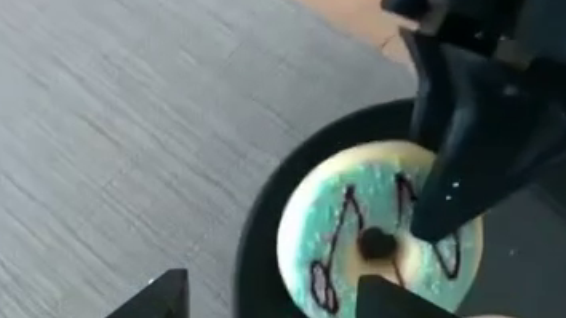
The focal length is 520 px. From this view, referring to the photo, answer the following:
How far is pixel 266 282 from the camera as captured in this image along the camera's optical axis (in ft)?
0.704

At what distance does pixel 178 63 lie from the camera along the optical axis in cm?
28.8

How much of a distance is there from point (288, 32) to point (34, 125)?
0.149 meters

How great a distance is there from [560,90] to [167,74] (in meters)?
0.191

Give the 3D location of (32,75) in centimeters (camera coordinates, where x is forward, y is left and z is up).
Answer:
(27.6, 13.7, 4.6)

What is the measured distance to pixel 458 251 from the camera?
0.213m

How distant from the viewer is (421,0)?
23.4 centimetres

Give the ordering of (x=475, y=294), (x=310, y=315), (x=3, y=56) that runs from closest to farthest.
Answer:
(x=310, y=315) → (x=475, y=294) → (x=3, y=56)

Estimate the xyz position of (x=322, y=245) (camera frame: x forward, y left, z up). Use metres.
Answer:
(0.204, -0.015, -0.034)

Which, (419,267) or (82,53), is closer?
(419,267)

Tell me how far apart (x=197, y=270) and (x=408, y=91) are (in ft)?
0.489

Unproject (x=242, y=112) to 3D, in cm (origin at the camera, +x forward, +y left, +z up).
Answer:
(27.8, 2.2, 2.4)

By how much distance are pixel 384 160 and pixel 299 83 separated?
3.81 inches

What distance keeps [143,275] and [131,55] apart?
0.126 metres

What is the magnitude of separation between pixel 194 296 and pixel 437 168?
0.395 ft

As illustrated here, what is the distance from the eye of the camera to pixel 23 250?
0.234 meters

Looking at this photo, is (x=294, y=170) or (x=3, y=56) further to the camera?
(x=3, y=56)

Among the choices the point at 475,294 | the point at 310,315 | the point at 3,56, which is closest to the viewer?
the point at 310,315

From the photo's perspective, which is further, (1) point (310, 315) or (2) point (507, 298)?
(2) point (507, 298)

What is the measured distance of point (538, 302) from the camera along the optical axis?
0.789 feet

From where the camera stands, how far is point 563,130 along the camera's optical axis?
0.566ft

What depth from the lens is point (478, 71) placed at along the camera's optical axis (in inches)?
6.54

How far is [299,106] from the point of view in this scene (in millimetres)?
282
